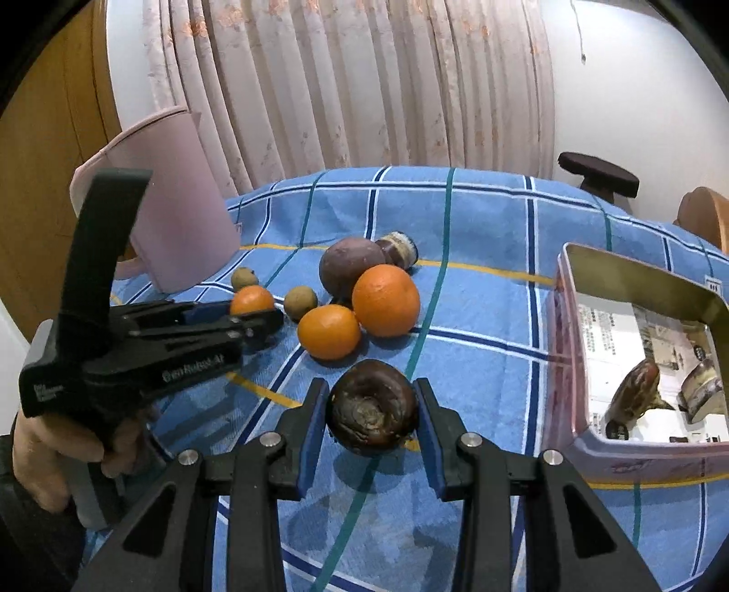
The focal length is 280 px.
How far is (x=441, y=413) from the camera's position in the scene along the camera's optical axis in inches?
3.52

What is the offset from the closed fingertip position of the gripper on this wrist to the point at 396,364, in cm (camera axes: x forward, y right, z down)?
(4.0, 1.7, -0.5)

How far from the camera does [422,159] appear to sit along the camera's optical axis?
3.698ft

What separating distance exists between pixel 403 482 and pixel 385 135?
1.154 meters

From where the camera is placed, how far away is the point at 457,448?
0.072m

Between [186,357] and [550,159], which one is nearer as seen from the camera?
[186,357]

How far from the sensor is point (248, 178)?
0.779 meters

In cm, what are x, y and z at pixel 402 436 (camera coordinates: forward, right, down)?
(9.5, 1.3, 4.5)

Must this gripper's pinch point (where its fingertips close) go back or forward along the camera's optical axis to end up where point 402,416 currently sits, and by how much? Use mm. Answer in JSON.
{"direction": "back", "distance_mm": 33}

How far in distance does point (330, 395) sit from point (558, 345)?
0.432 ft

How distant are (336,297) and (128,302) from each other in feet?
1.060

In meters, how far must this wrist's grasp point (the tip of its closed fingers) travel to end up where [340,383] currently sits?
0.025

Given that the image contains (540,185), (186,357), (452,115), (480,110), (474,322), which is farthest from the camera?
(480,110)

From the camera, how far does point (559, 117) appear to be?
1390mm

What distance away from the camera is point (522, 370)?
0.492 feet

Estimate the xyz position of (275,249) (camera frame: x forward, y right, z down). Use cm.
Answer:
(30.5, -10.6, -7.4)

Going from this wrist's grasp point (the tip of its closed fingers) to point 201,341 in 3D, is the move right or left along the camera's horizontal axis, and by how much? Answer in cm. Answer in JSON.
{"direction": "left", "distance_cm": 7.8}

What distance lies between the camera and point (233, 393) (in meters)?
0.168

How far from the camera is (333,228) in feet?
0.935

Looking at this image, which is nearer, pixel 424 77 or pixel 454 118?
pixel 424 77

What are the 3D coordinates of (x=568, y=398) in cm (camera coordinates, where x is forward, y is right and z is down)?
(10.1, 9.3, 4.0)

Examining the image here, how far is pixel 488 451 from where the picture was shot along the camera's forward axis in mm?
68

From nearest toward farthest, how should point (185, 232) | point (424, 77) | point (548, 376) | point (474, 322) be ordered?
point (548, 376) → point (474, 322) → point (185, 232) → point (424, 77)

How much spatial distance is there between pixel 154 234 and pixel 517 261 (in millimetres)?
370

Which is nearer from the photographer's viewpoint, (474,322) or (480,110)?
(474,322)

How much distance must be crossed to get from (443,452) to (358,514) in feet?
0.225

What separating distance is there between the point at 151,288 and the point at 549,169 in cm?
251.3
